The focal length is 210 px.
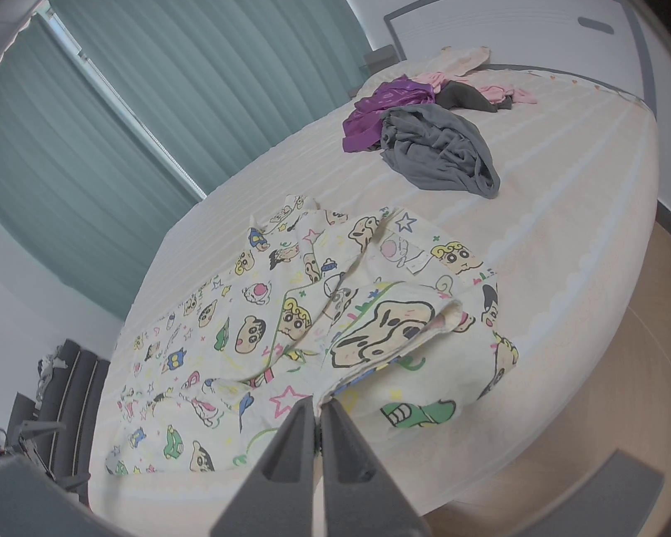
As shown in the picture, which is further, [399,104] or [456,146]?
[399,104]

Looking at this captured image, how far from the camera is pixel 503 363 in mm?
104

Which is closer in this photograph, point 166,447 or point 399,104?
point 166,447

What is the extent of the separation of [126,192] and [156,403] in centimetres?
175.4

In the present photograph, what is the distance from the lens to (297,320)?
0.214 metres

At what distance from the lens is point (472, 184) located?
24.6 cm

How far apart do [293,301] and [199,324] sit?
0.198m

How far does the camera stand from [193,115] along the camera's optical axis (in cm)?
108.5

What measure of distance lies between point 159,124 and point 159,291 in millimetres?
1294

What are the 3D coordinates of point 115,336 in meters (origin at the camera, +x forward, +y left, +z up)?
(1.444, 2.232, -0.648)

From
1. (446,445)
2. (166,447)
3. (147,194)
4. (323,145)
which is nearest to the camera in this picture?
(446,445)

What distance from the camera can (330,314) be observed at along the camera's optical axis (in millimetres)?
215

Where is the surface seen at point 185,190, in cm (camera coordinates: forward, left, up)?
(133.0, 108.9, 60.4)

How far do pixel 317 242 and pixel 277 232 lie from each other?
13.9 centimetres

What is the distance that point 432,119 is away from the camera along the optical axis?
0.288 m

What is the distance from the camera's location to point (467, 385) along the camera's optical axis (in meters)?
0.098

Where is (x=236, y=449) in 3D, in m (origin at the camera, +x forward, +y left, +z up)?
(0.132, 0.081, -0.153)

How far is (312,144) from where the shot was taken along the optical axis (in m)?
0.751

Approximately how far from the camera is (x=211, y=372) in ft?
0.725

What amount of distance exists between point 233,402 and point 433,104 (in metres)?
0.498

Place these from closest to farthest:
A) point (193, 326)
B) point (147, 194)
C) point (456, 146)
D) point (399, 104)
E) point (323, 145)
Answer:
1. point (456, 146)
2. point (193, 326)
3. point (399, 104)
4. point (323, 145)
5. point (147, 194)

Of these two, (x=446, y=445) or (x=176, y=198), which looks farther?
(x=176, y=198)

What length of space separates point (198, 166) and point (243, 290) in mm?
1487
